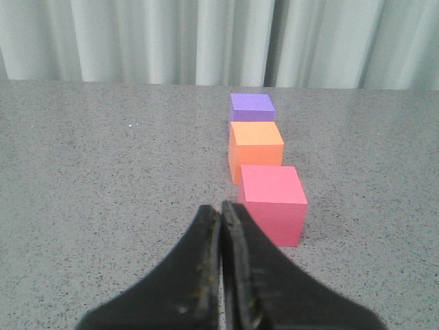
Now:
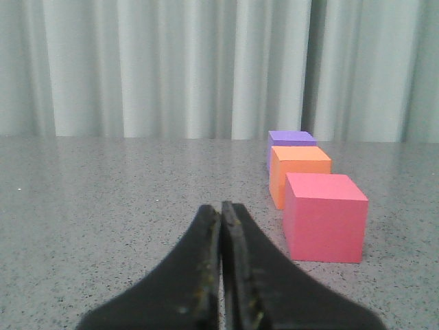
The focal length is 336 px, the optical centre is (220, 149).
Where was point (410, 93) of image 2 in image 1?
[374, 39]
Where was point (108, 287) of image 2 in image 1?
[82, 284]
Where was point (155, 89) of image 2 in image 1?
[112, 28]
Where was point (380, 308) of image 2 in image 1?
hidden
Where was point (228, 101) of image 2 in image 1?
[191, 44]
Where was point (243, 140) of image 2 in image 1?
[207, 87]
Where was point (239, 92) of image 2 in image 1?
[202, 36]
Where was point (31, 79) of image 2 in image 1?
out of view
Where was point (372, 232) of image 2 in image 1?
[312, 210]
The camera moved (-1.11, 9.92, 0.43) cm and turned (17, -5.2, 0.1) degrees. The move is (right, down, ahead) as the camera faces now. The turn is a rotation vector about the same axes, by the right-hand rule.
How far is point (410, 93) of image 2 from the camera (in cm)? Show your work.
In image 1: (374, 39)
Lens distortion: small
With the camera's turn undone = (374, 39) rotated by (-17, 5.2, -0.1) degrees = (403, 140)
Shift in y = 140 - 93 = 47 px
Pixels from centre = 140 - 149 = -9 px
Depth = (focal length * move down - pixels from centre * move ahead) / shift = (336 * 9.92 - (-9) * 0.43) / 47 = (3333.12 - (-3.87)) / 47 = 3336.99 / 47 = 71.0 cm
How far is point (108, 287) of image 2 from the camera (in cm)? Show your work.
In image 1: (82, 284)
Lens distortion: small
With the camera's turn undone = (82, 284) rotated by (-17, 5.2, -0.1) degrees = (95, 412)
Shift in y = 412 - 287 = 125 px
Pixels from centre = 412 - 149 = 263 px
Depth = (focal length * move down - pixels from centre * move ahead) / shift = (336 * 9.92 - 263 * 0.43) / 125 = (3333.12 - 113.09) / 125 = 3220.03 / 125 = 25.8 cm
